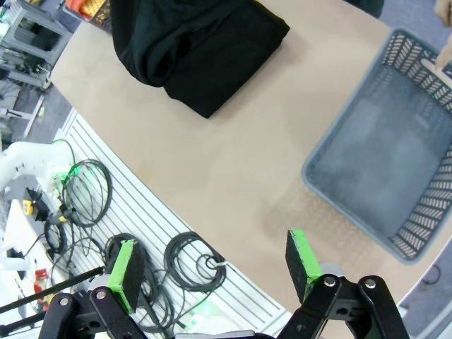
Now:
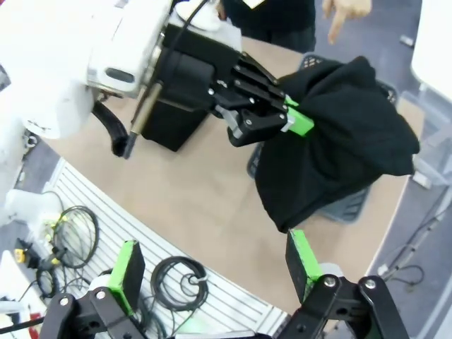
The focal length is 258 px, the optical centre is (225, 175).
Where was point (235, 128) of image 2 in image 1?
moved
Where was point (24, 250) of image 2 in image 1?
[32, 202]
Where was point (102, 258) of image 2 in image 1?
[113, 221]
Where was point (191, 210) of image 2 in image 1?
[220, 194]
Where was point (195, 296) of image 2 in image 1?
[211, 279]
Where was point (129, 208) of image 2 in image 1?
[145, 179]
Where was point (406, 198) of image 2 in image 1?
hidden
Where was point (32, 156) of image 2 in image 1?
[52, 91]
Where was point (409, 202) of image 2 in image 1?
hidden
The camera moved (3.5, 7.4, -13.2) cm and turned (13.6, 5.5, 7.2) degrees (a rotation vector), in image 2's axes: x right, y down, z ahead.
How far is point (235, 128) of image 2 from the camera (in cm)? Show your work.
Same point in image 1: it moved, so can't triangulate
Estimated depth ≈ 21.8 cm
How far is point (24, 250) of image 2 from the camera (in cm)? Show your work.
Same point in image 1: (32, 202)
Lens distortion: too large to triangulate
Estimated depth ≈ 84.2 cm
